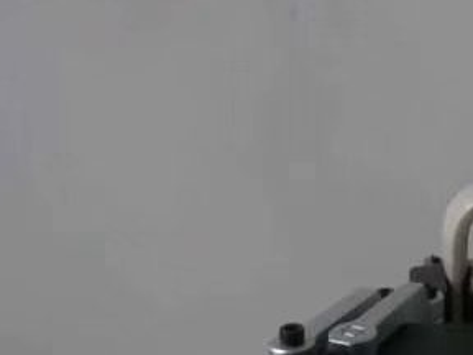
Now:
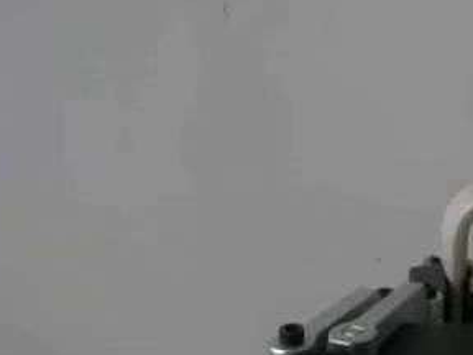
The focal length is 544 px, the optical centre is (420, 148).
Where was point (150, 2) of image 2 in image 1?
[220, 1]
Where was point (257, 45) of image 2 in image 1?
[318, 45]
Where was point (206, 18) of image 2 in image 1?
[271, 19]
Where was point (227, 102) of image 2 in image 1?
[287, 98]
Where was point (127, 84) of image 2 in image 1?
[194, 78]
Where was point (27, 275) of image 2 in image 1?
[91, 253]
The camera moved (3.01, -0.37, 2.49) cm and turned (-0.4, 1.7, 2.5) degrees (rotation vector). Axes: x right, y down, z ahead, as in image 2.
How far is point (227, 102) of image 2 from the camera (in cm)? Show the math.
Match in image 1: (287, 98)
Lens distortion: small
Without the rotation = (287, 98) rotated by (0.4, -1.7, -2.5) degrees = (268, 100)
Disparity in x = 268 - 227 = 41 px
Pixels from centre = 268 - 420 = -152 px
Depth = (focal length * move right - pixels from centre * move ahead) / disparity = (544 * 3.01 - (-152) * 2.49) / 41 = (1637.44 - (-378.48)) / 41 = 2015.92 / 41 = 49.2 cm
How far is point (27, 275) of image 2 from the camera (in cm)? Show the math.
Match in image 1: (91, 253)
Lens distortion: too large to triangulate
Estimated depth ~ 50.9 cm
